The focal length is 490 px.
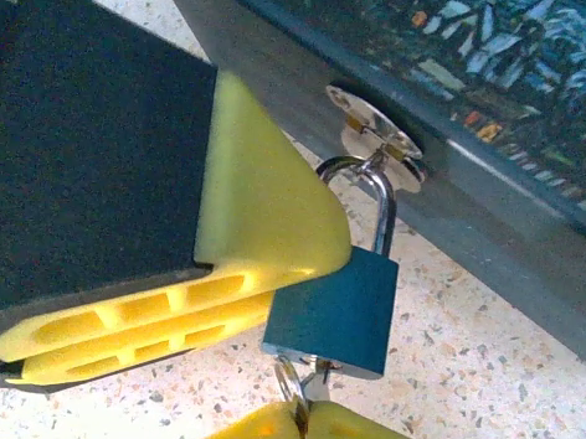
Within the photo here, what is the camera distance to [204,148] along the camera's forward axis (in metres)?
0.076

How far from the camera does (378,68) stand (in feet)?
0.276

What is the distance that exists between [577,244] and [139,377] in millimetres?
132

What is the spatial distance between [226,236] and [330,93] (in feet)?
0.138

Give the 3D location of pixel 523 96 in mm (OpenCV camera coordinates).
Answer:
(37, -20, 78)

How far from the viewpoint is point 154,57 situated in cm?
7.8

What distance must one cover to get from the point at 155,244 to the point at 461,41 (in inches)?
2.35

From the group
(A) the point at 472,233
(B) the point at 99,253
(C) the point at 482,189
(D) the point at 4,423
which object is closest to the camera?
(B) the point at 99,253

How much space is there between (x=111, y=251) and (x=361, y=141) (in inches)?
2.50

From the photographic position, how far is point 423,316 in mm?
142

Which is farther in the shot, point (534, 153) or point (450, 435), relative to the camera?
point (450, 435)

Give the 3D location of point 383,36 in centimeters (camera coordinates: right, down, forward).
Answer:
(1.6, -3.2, 8.6)

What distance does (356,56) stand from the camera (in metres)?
0.086

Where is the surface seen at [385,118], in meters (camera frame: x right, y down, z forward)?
(0.017, -0.018, 0.088)

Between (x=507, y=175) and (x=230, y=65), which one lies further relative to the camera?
(x=230, y=65)

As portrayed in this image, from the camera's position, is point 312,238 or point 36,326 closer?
point 36,326

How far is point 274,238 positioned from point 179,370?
9.1cm

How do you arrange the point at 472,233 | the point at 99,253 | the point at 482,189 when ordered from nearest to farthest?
the point at 99,253
the point at 482,189
the point at 472,233

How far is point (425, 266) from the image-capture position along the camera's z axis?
0.480 ft

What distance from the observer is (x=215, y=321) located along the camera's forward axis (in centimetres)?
9.6

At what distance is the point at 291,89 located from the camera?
0.396 ft

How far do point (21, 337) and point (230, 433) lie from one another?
35mm

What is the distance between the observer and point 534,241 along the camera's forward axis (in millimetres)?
87
